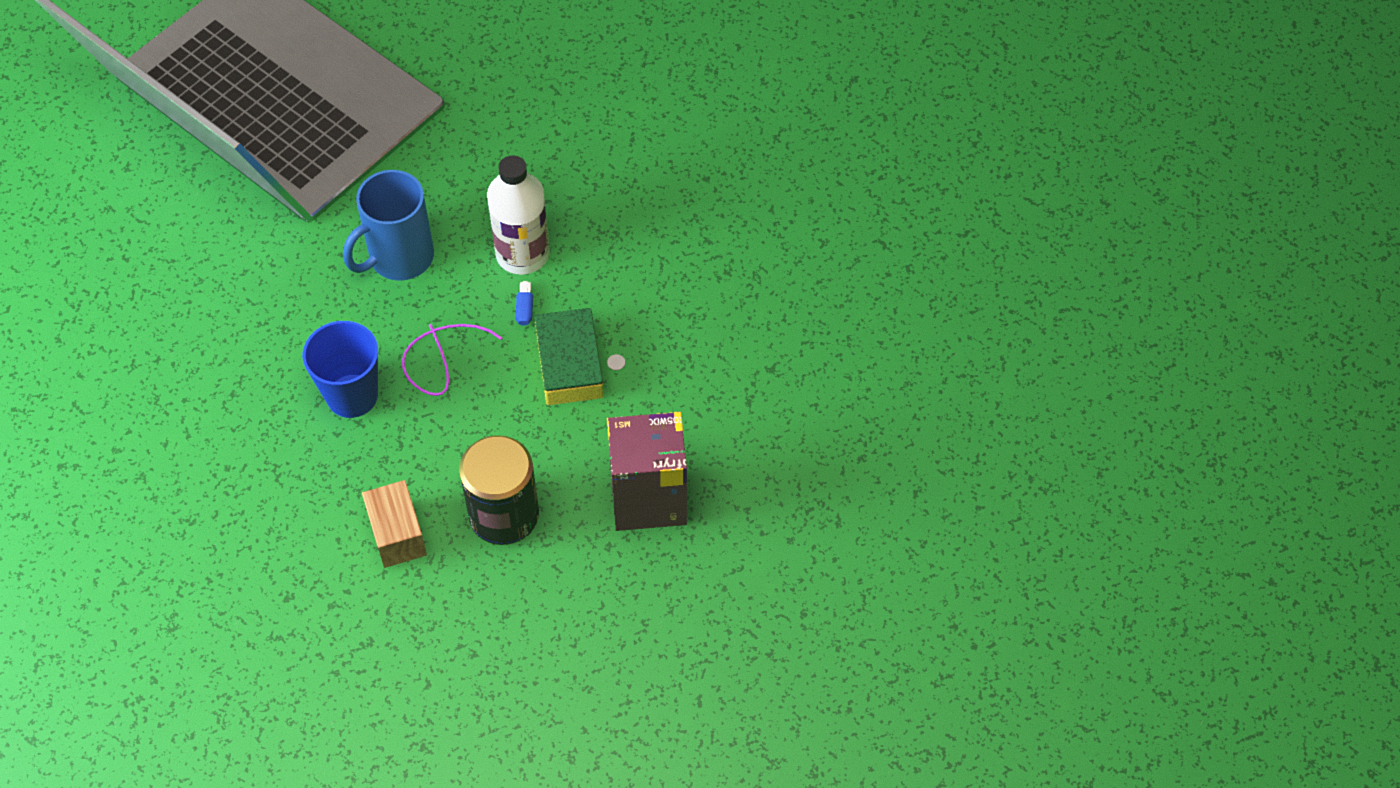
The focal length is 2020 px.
How distant is the plug at <524, 304> from the can at <499, 489> (meters)? No need to be exact. -> 0.3 m
Along the viewing direction, how far away is the box at <648, 471> (meters)? No need to be exact. -> 2.0 m
Find the distance between the spot at pixel <1166, 15> and the camera. Report lengths in meters. No need to be exact. -> 2.5 m
